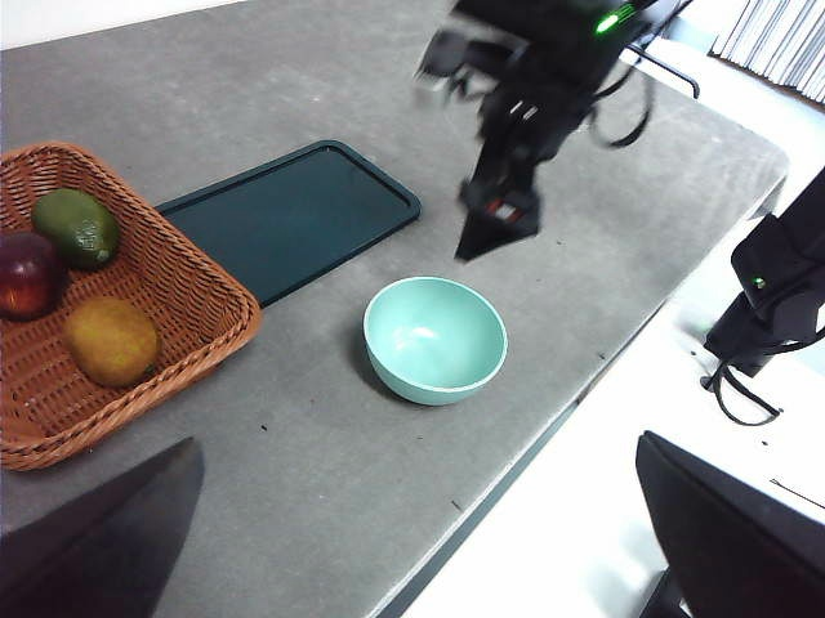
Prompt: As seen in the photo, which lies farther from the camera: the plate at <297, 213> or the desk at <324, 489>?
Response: the plate

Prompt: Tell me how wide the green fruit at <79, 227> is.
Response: about 50 mm

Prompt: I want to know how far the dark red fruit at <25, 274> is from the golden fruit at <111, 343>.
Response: about 91 mm

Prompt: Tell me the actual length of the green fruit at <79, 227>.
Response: about 74 mm

